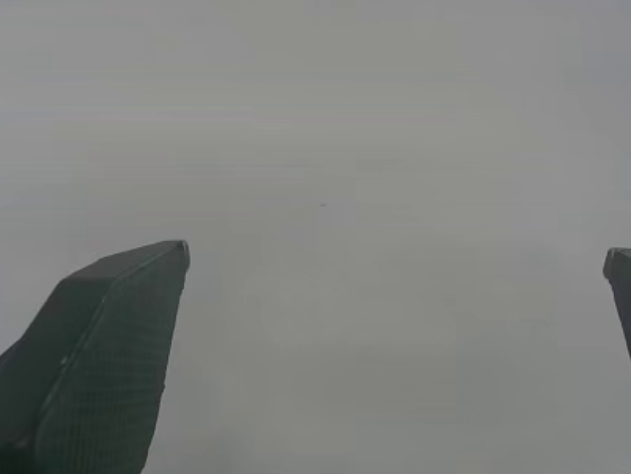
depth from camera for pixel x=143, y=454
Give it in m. 0.082 m
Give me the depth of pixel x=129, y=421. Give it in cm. 7.6 cm
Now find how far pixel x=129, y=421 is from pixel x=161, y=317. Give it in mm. 18 mm
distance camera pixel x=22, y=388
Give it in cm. 6.2 cm
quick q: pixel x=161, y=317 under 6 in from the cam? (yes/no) yes
